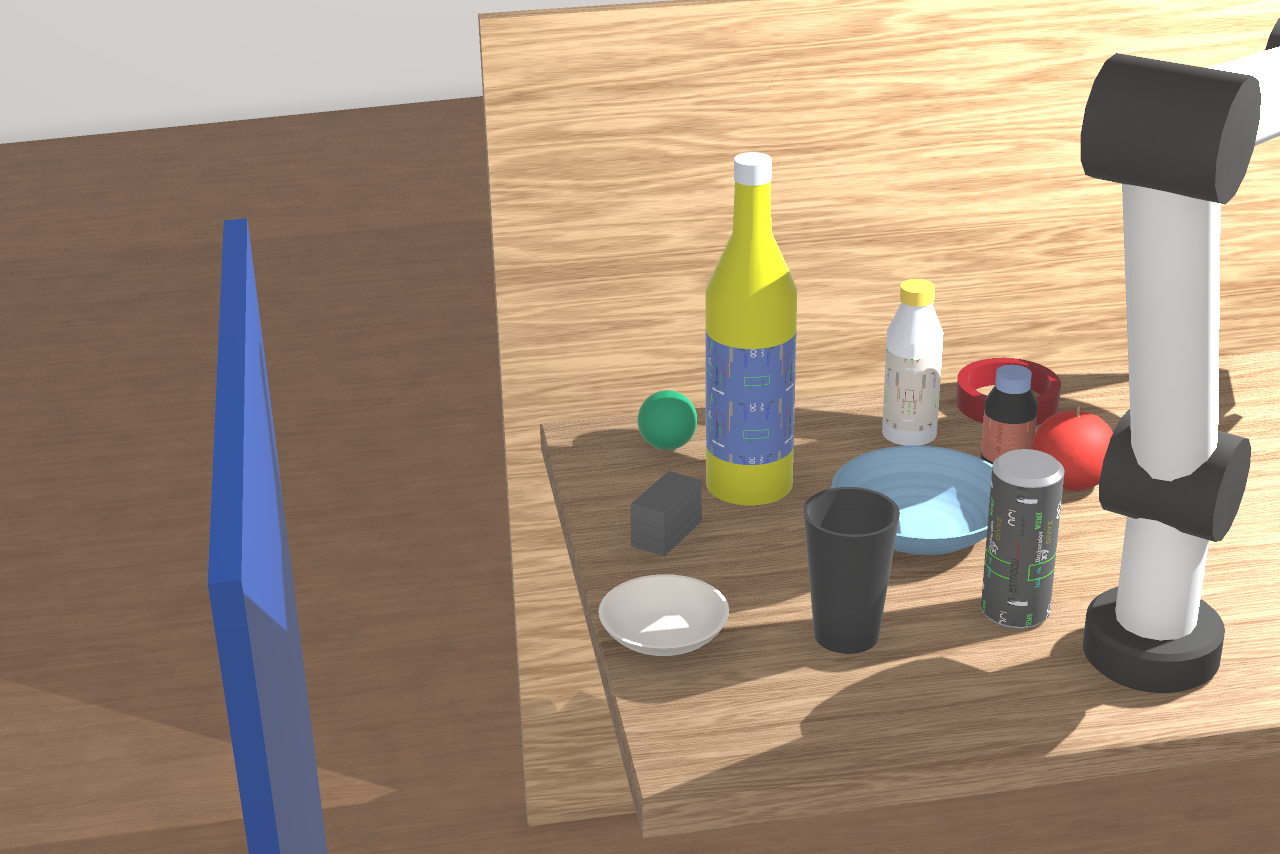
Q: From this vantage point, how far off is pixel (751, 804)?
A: About 4.3 feet
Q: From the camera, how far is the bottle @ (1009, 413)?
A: About 5.4 feet
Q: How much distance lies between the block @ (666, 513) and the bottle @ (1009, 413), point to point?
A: About 1.0 feet
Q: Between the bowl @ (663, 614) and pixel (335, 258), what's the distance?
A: About 8.4 feet
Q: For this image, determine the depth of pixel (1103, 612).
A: About 4.7 feet
